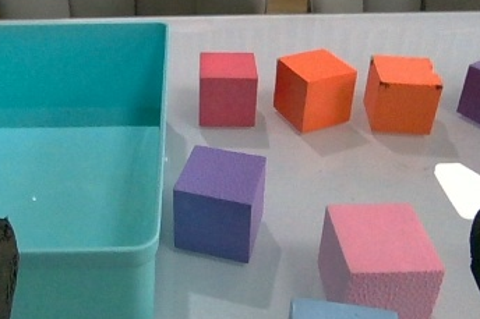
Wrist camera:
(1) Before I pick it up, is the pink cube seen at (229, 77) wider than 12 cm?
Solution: Nope
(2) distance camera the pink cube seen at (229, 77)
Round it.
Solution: Approx. 56 cm
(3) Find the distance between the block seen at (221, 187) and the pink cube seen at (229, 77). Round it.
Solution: Approx. 18 cm
